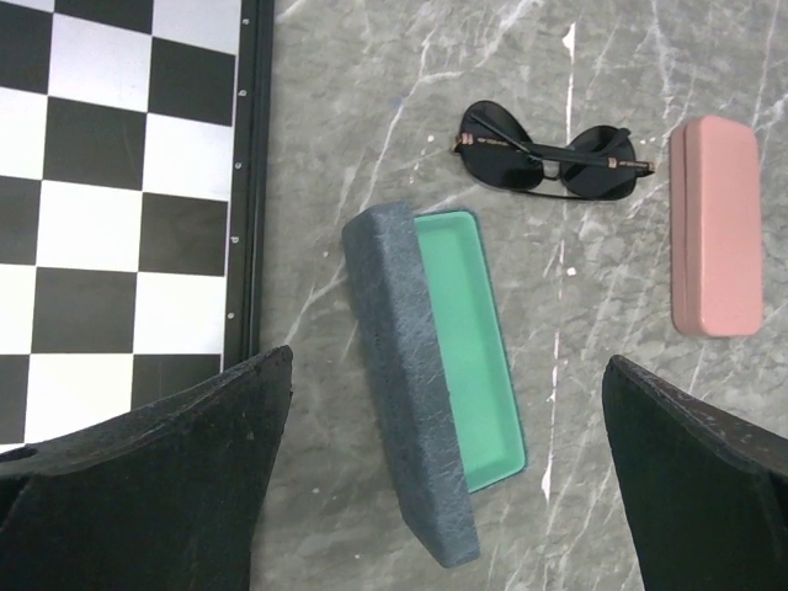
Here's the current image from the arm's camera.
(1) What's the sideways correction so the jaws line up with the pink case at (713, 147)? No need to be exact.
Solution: 18 cm right.
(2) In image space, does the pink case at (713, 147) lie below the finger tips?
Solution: No.
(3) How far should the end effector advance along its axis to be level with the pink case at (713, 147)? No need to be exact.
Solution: 25 cm.
